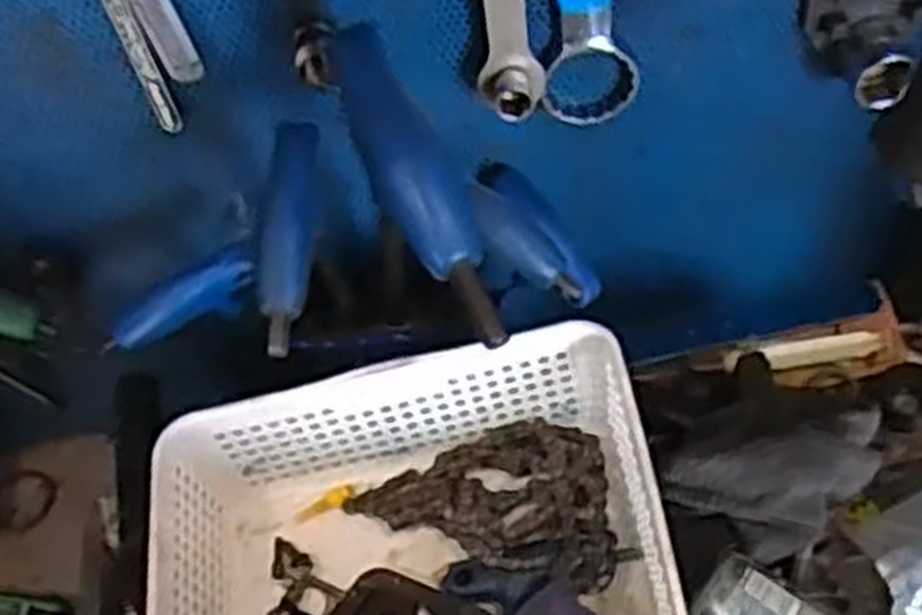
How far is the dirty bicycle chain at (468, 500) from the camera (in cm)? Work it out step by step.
Edges: (350, 498), (611, 582)
Physical size across the view ≈ 14.9 cm
Size in the image = √((611 − 350)² + (582 − 498)²) = 274 px
Focal length ≈ 1080 px
Depth = focal length × physical size / size in the image = 1080 × 14.9 / 274 = 58.7 cm
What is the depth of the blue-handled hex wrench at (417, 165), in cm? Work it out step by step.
Edges: (330, 37), (506, 342)
Physical size across the view ≈ 13.9 cm
Size in the image = √((506 − 330)² + (342 − 37)²) = 352 px
Depth = focal length × physical size / size in the image = 1080 × 13.9 / 352 = 42.6 cm
